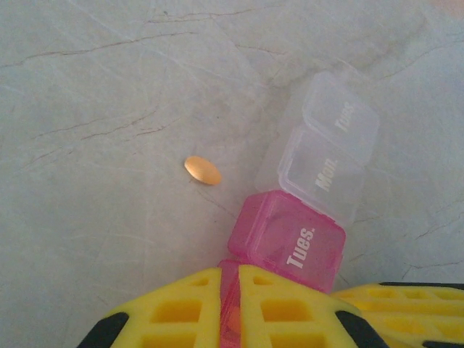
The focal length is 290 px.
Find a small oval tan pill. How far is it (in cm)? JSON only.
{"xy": [200, 168], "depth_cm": 10.6}
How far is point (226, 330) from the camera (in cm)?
9.4
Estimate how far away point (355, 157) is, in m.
0.125
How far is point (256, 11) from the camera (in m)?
0.126
